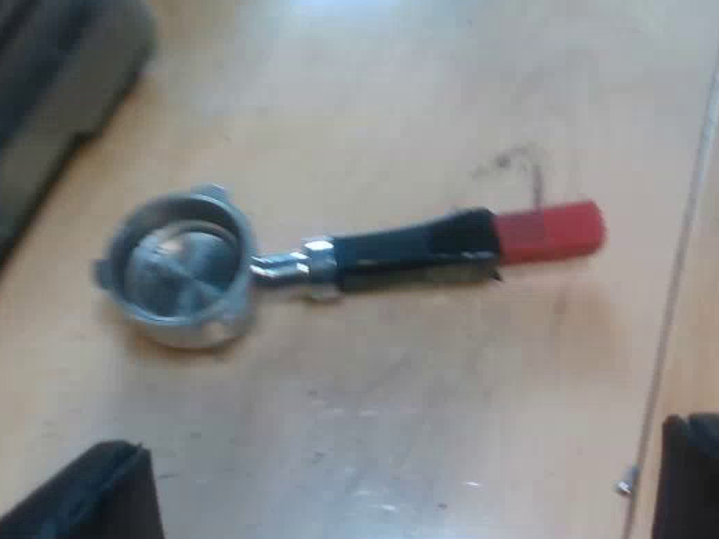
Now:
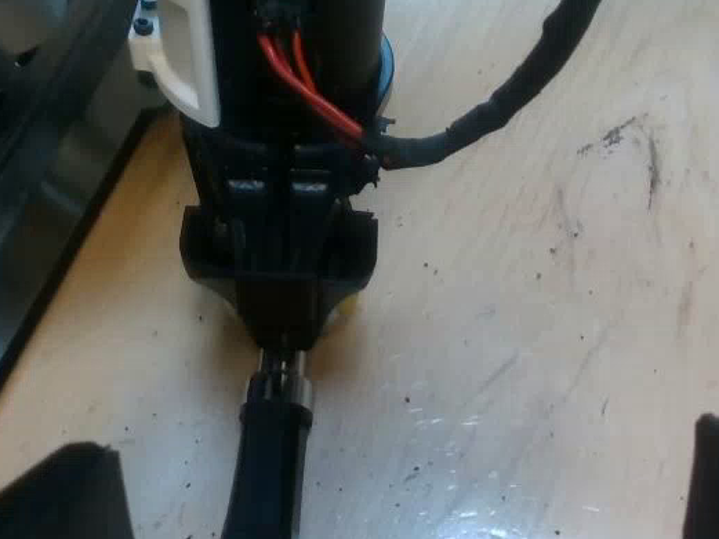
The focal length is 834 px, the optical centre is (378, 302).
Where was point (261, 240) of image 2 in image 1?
moved
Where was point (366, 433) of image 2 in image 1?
[274, 422]
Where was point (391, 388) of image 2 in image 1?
[298, 381]
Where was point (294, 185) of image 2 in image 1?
moved
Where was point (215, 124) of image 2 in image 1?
moved
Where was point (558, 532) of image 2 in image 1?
[442, 506]
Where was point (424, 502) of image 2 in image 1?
[325, 482]
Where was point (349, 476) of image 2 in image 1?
[258, 460]
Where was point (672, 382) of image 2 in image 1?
[546, 376]
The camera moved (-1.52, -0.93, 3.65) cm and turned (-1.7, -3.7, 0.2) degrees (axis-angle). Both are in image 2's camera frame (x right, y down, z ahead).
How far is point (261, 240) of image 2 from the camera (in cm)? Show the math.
Match in image 1: it moved, so can't triangulate
Depth by eye ≈ 23.1 cm
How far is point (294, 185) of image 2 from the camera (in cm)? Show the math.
Match in image 1: it moved, so can't triangulate
Depth by eye ≈ 22.3 cm
